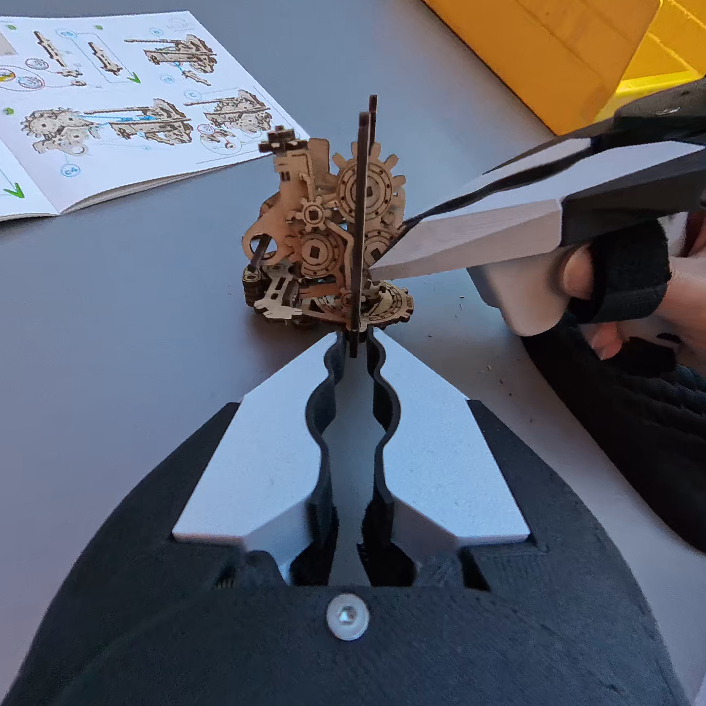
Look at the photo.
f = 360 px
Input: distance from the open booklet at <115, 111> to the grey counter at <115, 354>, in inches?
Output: 6 inches.
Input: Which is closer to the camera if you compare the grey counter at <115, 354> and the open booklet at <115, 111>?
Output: The grey counter.
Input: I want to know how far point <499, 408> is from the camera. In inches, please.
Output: 7 inches.
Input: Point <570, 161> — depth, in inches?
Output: 5 inches.
